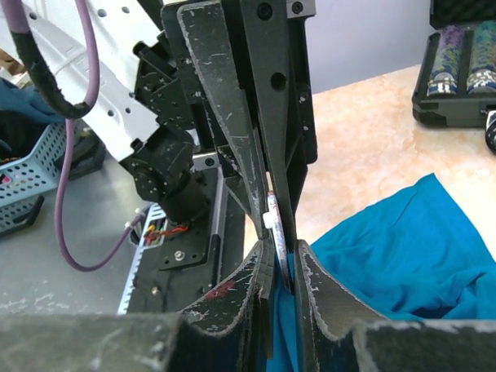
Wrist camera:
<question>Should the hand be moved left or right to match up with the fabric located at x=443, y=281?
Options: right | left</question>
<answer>right</answer>
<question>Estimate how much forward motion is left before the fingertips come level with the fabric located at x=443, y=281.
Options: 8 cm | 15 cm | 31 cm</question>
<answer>8 cm</answer>
